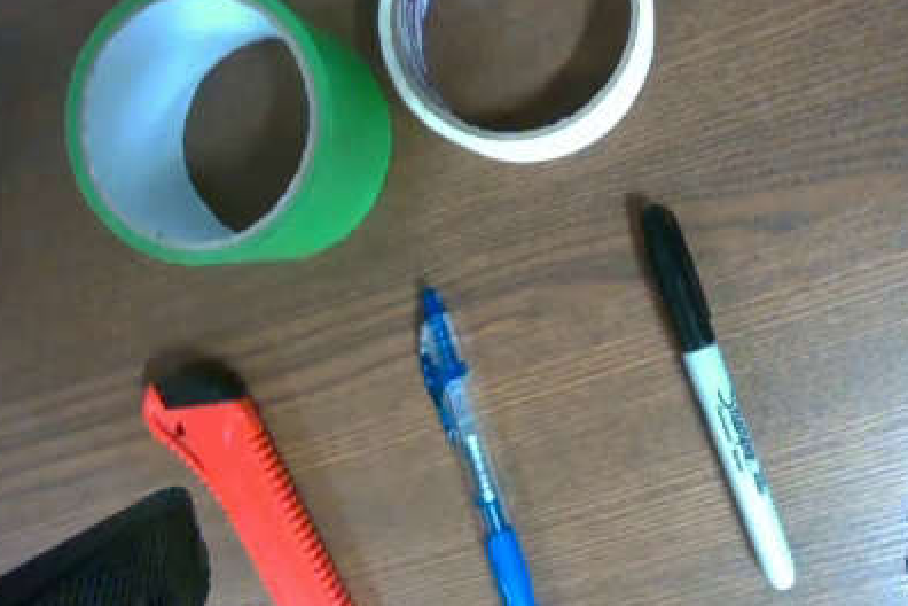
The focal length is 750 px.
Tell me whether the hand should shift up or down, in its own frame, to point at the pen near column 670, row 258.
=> down
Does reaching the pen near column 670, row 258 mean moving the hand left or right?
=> right
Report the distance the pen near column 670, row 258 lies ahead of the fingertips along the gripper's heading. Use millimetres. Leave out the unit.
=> 156
